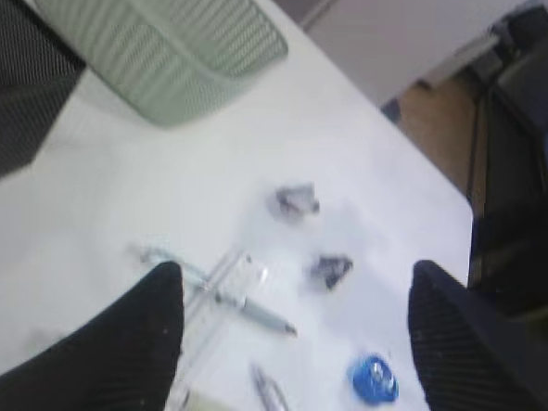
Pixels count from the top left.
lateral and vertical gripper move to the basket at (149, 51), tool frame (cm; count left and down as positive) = 11.0, -3.4
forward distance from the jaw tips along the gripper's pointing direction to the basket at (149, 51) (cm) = 25.6
